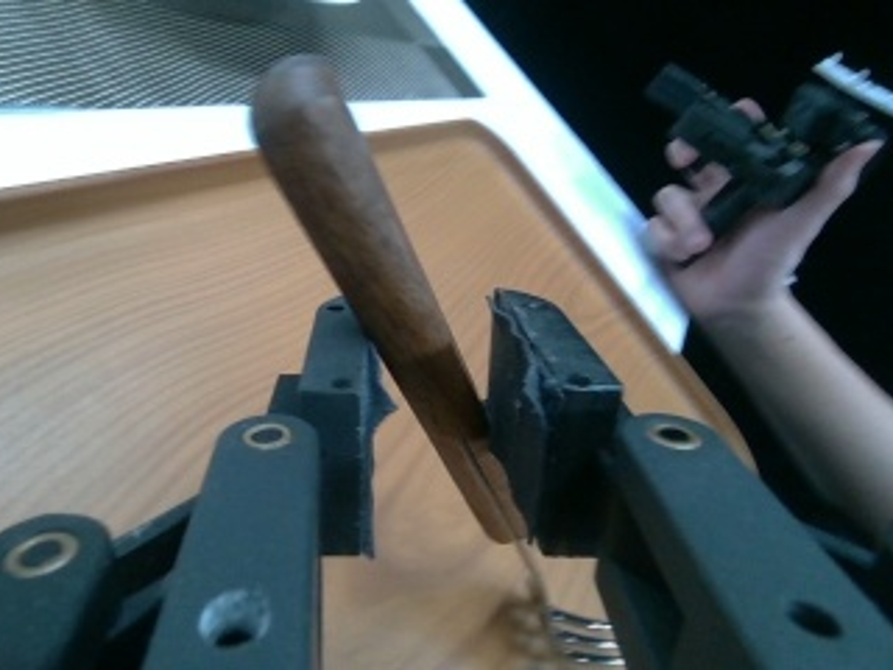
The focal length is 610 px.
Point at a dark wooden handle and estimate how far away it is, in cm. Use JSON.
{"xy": [311, 140], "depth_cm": 7.3}
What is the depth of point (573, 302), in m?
0.34
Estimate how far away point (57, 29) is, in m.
0.19
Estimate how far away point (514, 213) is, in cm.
34.8
